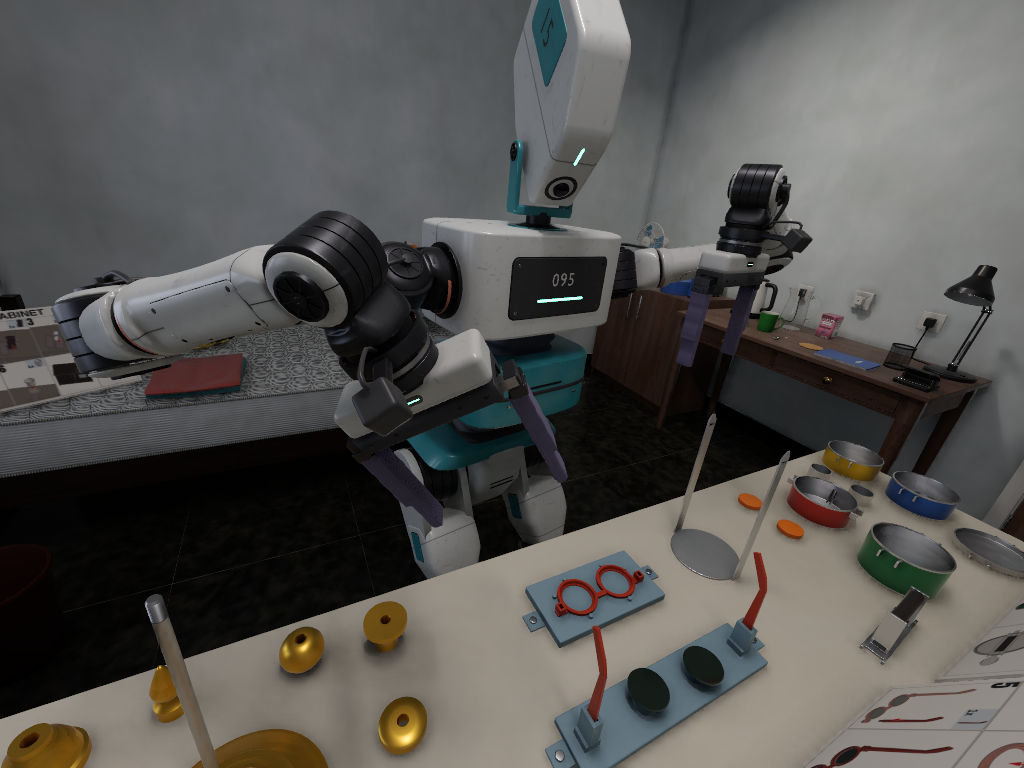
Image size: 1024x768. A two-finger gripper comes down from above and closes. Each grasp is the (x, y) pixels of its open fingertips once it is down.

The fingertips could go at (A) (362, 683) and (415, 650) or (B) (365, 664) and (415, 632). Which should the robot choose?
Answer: B

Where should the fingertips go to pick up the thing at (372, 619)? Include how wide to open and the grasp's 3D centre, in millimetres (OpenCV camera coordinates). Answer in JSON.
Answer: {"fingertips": [[355, 643], [415, 630]], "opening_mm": 69, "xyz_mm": [-152, 305, 516]}

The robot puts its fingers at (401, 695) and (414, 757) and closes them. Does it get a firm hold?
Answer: Yes

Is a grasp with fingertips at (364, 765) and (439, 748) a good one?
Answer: No

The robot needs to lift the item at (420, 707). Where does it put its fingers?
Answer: [[365, 736], [436, 719]]

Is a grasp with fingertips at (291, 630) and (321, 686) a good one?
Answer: Yes

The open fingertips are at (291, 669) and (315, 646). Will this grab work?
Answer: No

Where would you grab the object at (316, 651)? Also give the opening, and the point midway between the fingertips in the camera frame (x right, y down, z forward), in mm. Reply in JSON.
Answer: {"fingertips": [[269, 672], [335, 644]], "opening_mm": 67, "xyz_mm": [-236, 311, 486]}

